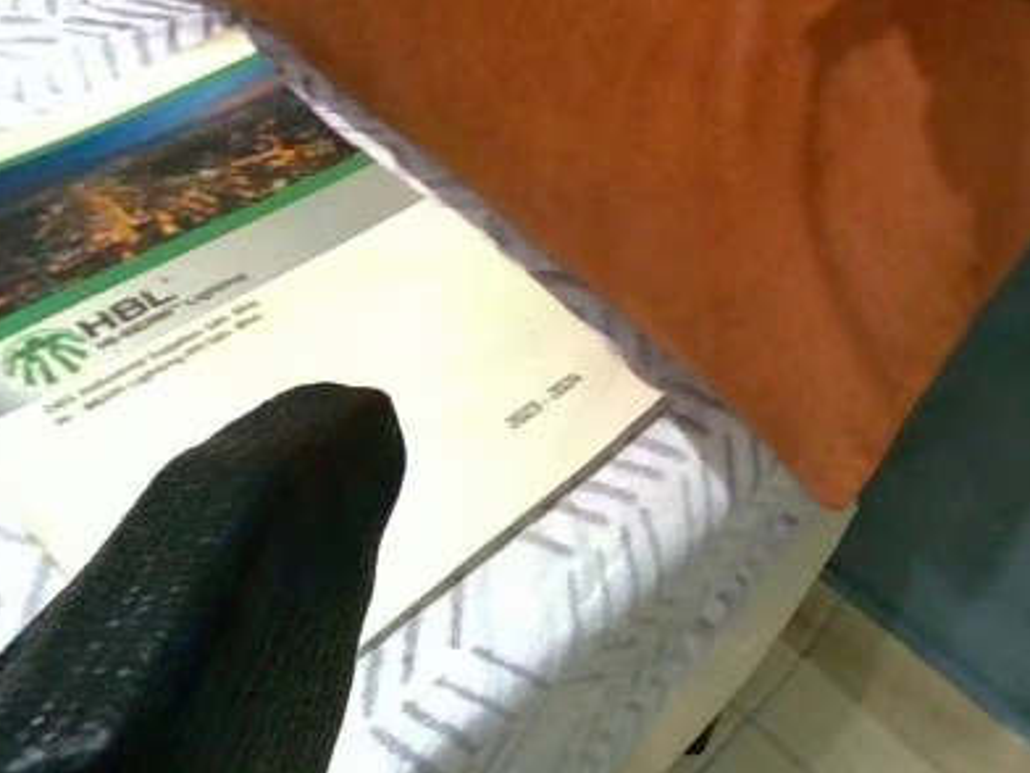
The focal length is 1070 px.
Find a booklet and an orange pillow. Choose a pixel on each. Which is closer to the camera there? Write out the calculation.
Booklet: pixel (130, 269), depth: about 40.2 cm
Orange pillow: pixel (784, 95), depth: about 36.3 cm
Compare the depths: 36.3 < 40.2
Answer: orange pillow
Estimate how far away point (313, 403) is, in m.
0.092
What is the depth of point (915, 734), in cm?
86.0
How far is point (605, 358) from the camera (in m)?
0.423
